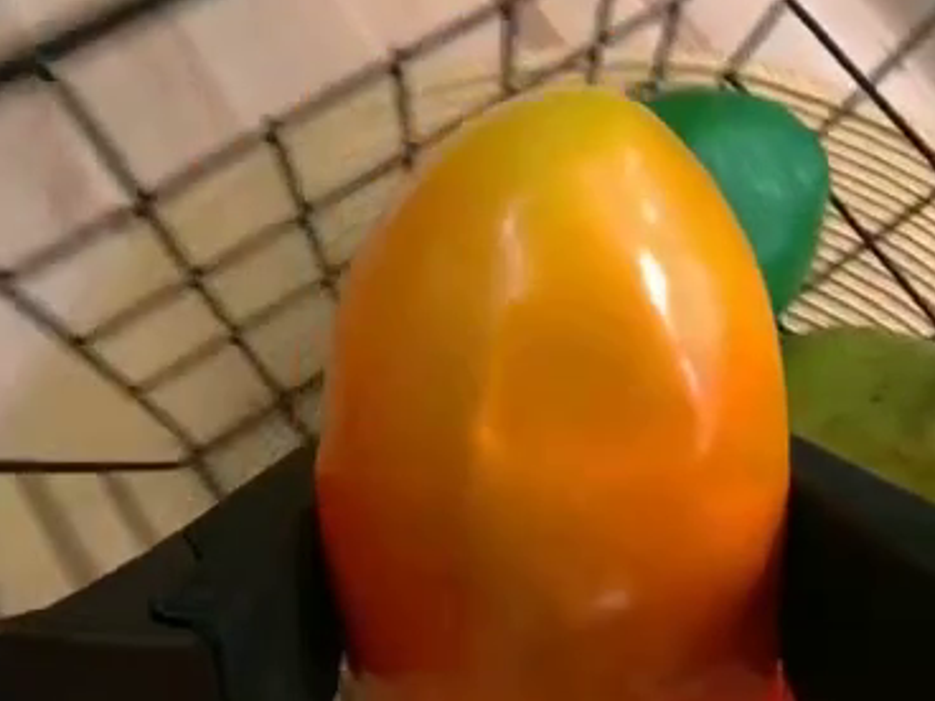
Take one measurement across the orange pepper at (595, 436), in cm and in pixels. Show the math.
Physical size ~ 4.5 cm
Edge pixels: (316, 461), (786, 419)
Apparent size = sqrt((786 - 316)**2 + (461 - 419)**2) = 472 px
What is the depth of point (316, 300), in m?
0.232
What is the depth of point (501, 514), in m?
0.071
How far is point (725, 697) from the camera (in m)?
0.081
